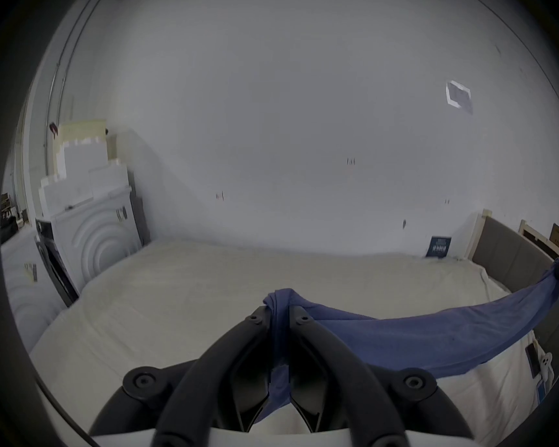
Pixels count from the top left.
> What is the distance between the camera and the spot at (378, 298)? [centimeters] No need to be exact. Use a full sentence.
The spot at (378, 298) sits 57 centimeters from the camera.
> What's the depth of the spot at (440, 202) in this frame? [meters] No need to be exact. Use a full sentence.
From the lens, the spot at (440, 202) is about 0.74 meters away.
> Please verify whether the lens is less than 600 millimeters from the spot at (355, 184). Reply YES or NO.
NO
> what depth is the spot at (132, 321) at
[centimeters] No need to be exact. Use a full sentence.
The distance between the lens and the spot at (132, 321) is 41 centimeters.
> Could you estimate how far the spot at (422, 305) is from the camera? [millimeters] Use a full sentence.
The z-distance from the camera to the spot at (422, 305) is 499 millimeters.
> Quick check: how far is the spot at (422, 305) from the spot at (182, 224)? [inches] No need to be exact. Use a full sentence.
The spot at (422, 305) and the spot at (182, 224) are 50 inches apart.
